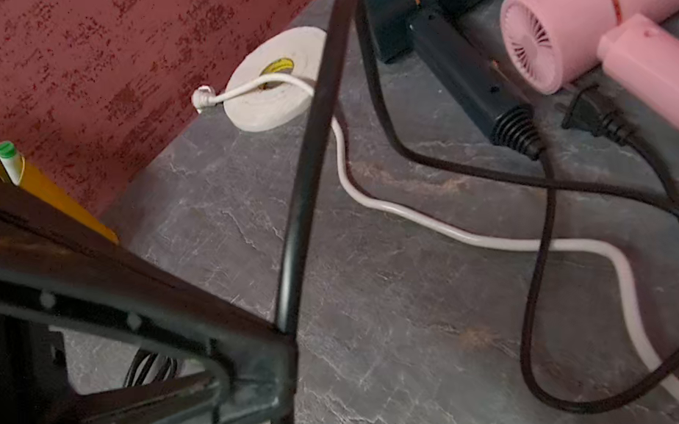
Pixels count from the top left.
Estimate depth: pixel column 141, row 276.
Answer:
About 0.095 m
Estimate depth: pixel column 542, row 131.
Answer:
About 0.366 m
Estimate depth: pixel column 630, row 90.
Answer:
About 0.329 m
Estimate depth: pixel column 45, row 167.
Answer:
About 0.533 m
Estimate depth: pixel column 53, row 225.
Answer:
About 0.100 m
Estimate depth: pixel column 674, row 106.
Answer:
About 0.303 m
